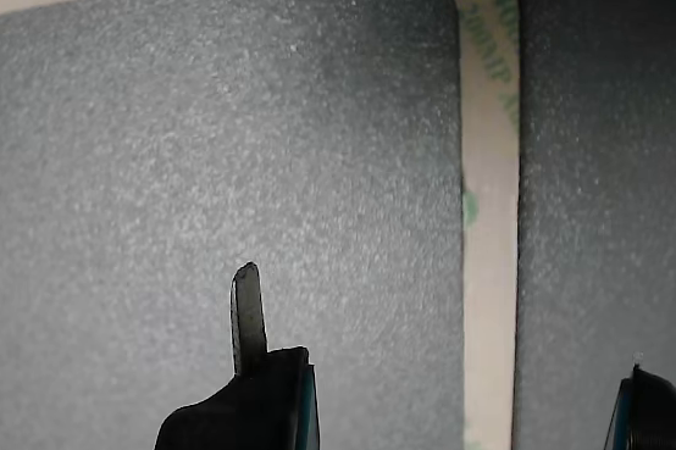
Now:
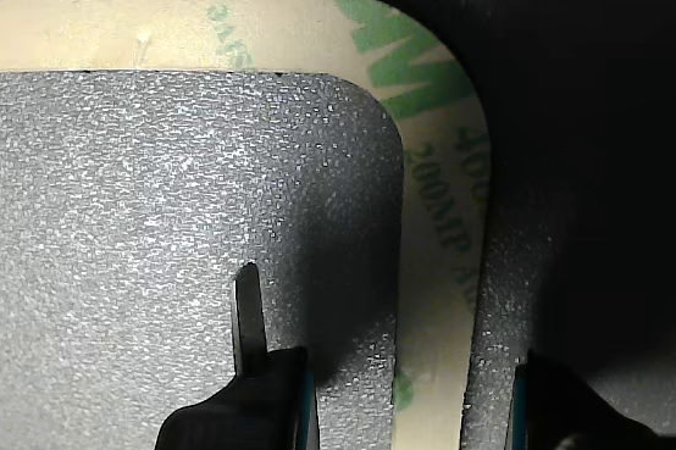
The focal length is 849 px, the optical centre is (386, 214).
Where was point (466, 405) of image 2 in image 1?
[521, 215]
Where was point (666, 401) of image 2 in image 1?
[673, 198]
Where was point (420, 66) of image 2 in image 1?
out of view
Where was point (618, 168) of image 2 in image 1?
[607, 11]
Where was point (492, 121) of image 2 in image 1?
out of view
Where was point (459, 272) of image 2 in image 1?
[506, 97]
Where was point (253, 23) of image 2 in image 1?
out of view
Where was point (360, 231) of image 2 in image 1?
[430, 75]
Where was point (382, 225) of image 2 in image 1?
[446, 69]
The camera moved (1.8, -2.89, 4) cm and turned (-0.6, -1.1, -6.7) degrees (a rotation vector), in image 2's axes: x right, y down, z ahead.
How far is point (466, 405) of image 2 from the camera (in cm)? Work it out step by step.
Match in image 1: (521, 215)
Lens distortion: small
Corrected for the turn = (521, 215) rotated by (0.6, 1.1, 6.7) degrees = (537, 223)
Disparity in y = 223 − 405 = -182 px
Pixels from centre = 223 − 214 = 9 px
Depth = (focal length × move down − pixels from centre × move ahead) ÷ disparity = (849 × (-2.89) − 9 × 4) ÷ (-182) = (-2453.61 − 36) ÷ (-182) = -2489.61 ÷ (-182) = 13.7 cm
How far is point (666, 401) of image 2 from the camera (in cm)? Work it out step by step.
Match in image 1: (673, 198)
Lens distortion: too large to triangulate
Depth by eye ≈ 12.9 cm
